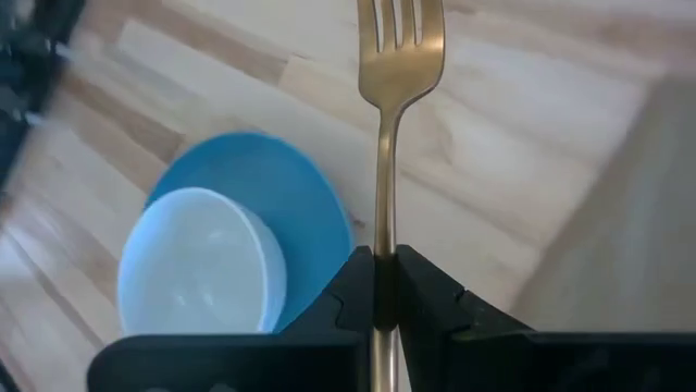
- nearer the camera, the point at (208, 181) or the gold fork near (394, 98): the gold fork near (394, 98)
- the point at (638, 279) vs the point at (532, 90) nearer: the point at (638, 279)
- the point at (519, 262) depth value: 25.7cm
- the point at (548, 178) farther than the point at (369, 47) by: 14.7cm
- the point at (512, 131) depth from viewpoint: 26.9cm
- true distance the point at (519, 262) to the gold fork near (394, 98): 20.3cm
